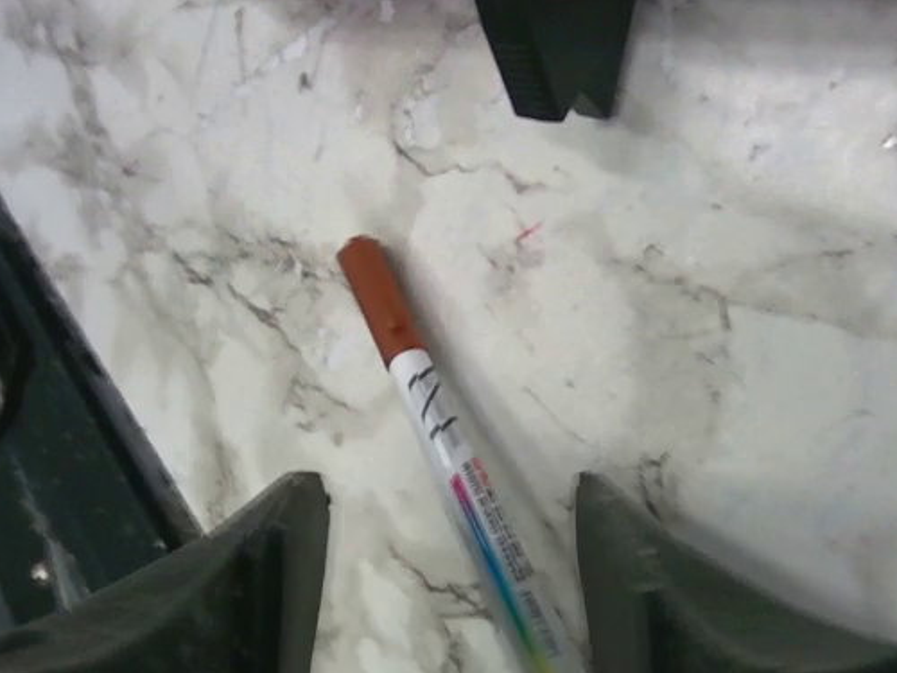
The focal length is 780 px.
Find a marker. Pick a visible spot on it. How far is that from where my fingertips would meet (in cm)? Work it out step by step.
Where the fingertips would meet: at (451, 489), depth ≈ 14.9 cm
Marker: at (454, 449), depth ≈ 18.1 cm
Ahead = object depth - fingertip depth = 18.1 - 14.9 = 3.2 cm
Right of the fingertips ≈ 0.0 cm
Down from the fingertips ≈ -0.5 cm
Total distance = √(ahead² + right² + down²) = √(3.2² + 0.0² + (-0.5)²) = 3.2 cm
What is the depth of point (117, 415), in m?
0.31
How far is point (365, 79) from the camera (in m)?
0.22
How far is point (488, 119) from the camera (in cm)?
18.6
